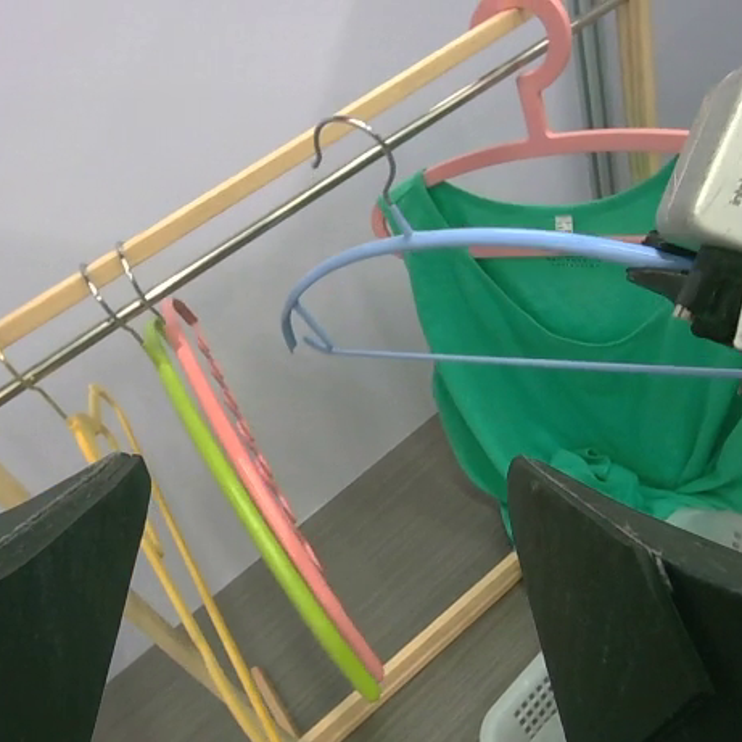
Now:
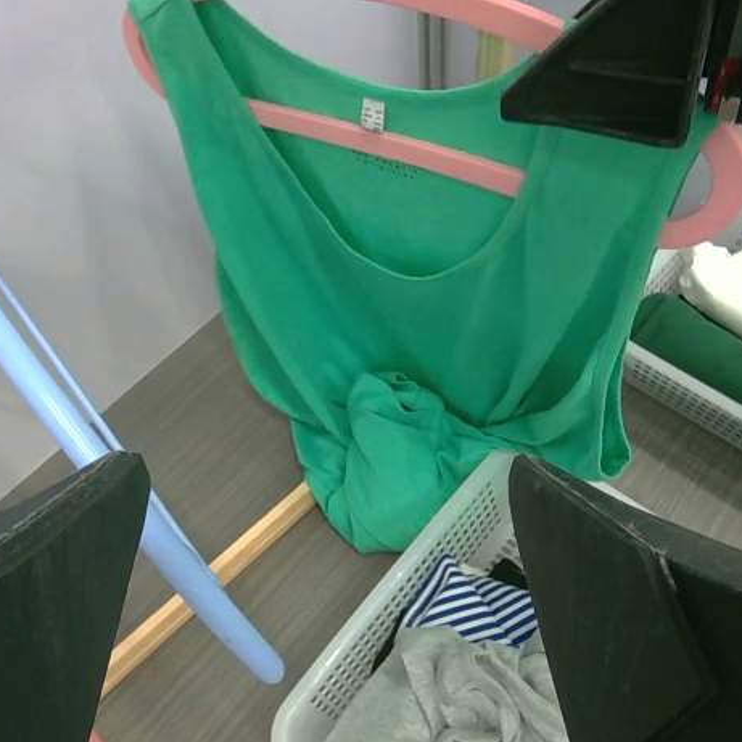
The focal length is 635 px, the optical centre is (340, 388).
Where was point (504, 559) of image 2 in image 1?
hidden
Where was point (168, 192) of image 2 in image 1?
[394, 318]
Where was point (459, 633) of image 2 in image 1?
hidden
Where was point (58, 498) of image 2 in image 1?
on the gripper
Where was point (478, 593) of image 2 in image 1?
hidden
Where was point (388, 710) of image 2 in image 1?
hidden
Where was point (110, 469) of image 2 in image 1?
on the gripper
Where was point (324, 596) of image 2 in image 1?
[525, 649]
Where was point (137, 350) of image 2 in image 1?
[364, 445]
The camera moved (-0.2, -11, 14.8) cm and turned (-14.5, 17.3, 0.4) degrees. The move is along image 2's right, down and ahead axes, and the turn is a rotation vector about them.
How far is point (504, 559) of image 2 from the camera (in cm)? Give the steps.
Match in image 1: hidden, so can't triangulate
Depth by eye ≈ 59.9 cm
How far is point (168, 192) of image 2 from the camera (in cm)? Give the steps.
Match in image 1: (394, 318)
Lens distortion: small
Without the rotation = (394, 318) rotated by (14.5, -17.3, -0.4) degrees = (195, 143)
Shift in y = 143 - 192 = -49 px
Pixels from centre = 143 - 388 = -245 px
Depth = (focal length · move down - pixels from centre · move ahead) / shift = (635 · (-11) - (-245) · 14.8) / (-49) = (-6985 - (-3626)) / (-49) = -3359 / (-49) = 68.6 cm
